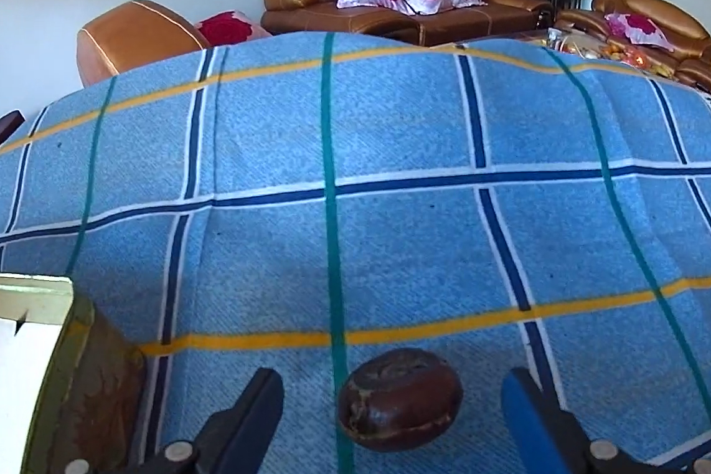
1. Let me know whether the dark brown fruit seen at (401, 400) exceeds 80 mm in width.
no
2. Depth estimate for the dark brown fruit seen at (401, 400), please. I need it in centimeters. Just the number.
10.1
